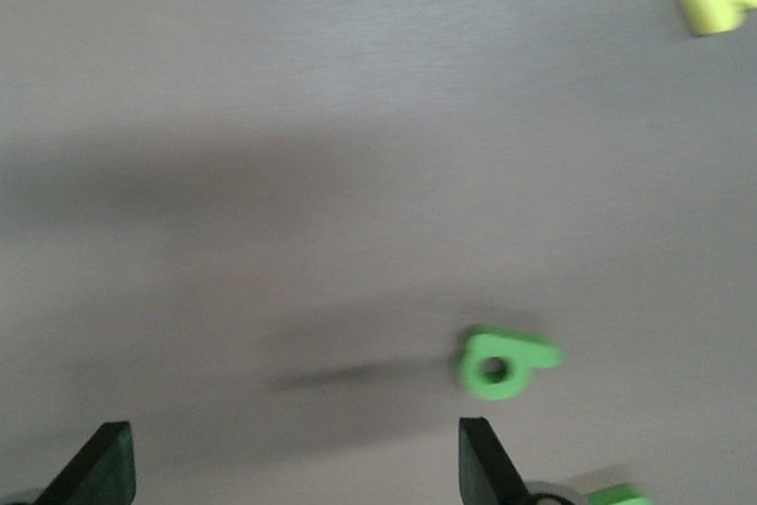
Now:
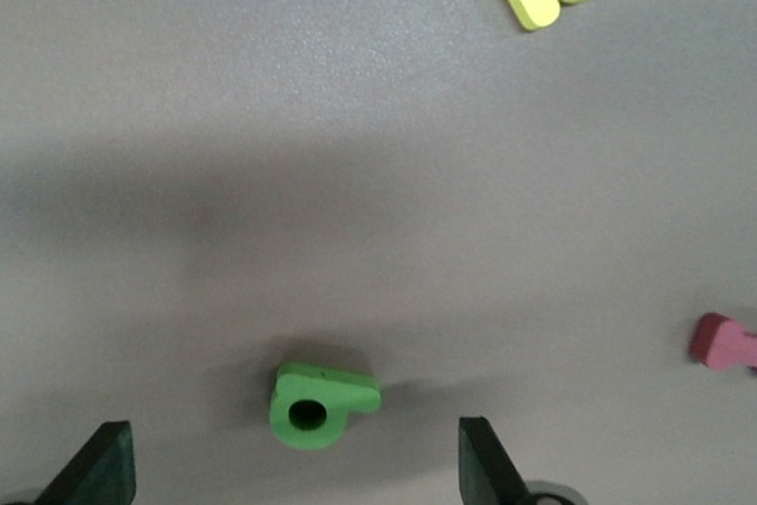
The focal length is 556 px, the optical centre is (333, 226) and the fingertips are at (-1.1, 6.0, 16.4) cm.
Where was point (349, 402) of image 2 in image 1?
[532, 359]
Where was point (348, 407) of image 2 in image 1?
[530, 362]
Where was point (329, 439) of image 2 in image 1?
[516, 391]
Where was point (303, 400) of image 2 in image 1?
[493, 357]
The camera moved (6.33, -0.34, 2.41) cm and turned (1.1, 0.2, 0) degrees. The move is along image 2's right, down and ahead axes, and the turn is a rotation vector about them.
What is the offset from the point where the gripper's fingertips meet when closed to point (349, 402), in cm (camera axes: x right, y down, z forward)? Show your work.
In image 1: (532, 359)
Lens distortion: small
Corrected for the turn = (532, 359) rotated by (-1.1, -0.2, 0) degrees = (531, 370)
Shift in x = 531 - 349 = 182 px
Pixels from centre = 531 - 333 = 198 px
Depth = (focal length · move right - pixels from centre · move ahead) / shift = (556 · 6.33 - 198 · 2.41) / 182 = (3519.48 - 477.18) / 182 = 3042.3 / 182 = 16.7 cm
Right of the camera = (x - centre x) · depth / focal length = (349 - 333) · 16.7 / 556 = 0.5 cm
Down from the camera = (y - centre y) · depth / focal length = (402 - 226) · 16.7 / 556 = 5.3 cm
From the fingertips = (right, down, depth) - fingertips = (0.5, 5.3, 16.7) - (-1.1, 6.0, 16.4) = (1.6, -0.7, 0.3) cm
Would the fingertips close on that exact spot? yes
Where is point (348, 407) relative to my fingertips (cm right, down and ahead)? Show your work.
In image 1: (530, 362)
Lens distortion: small
Corrected for the turn = (530, 362) rotated by (-1.1, -0.2, 0) degrees = (529, 373)
Shift in x = 529 - 348 = 181 px
Pixels from centre = 529 - 333 = 196 px
Depth = (focal length · move right - pixels from centre · move ahead) / shift = (556 · 6.33 - 196 · 2.41) / 181 = (3519.48 - 472.36) / 181 = 3047.12 / 181 = 16.8 cm
Right of the camera = (x - centre x) · depth / focal length = (348 - 333) · 16.8 / 556 = 0.5 cm
Down from the camera = (y - centre y) · depth / focal length = (407 - 226) · 16.8 / 556 = 5.5 cm
From the fingertips = (right, down, depth) - fingertips = (0.5, 5.5, 16.8) - (-1.1, 6.0, 16.4) = (1.6, -0.5, 0.4) cm
Would the fingertips close on that exact spot? maybe
